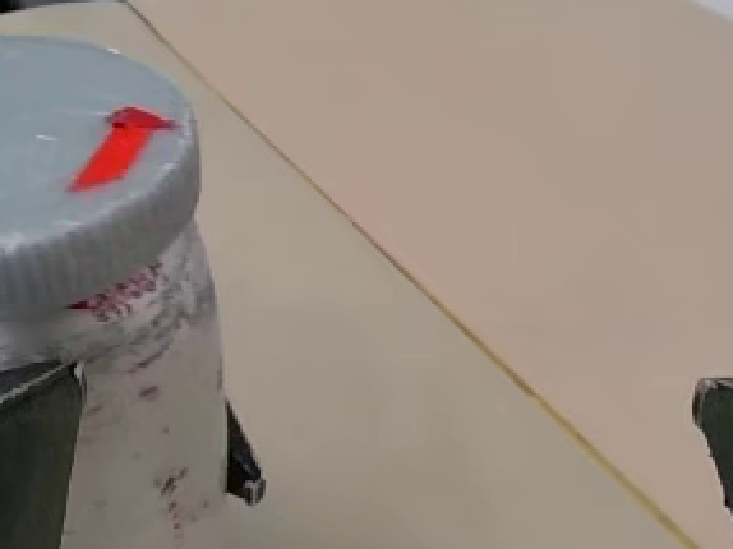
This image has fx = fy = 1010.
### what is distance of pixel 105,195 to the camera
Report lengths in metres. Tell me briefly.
Pixel 105,195 has a depth from the camera of 0.117 m.

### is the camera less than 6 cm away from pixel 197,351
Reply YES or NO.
NO

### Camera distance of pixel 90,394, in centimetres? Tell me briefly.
The estimated depth of pixel 90,394 from the camera is 12.4 cm.

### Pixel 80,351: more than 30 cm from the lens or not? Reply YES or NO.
NO

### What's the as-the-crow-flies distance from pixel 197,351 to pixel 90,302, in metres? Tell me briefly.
Between pixel 197,351 and pixel 90,302, the distance is 0.023 m.

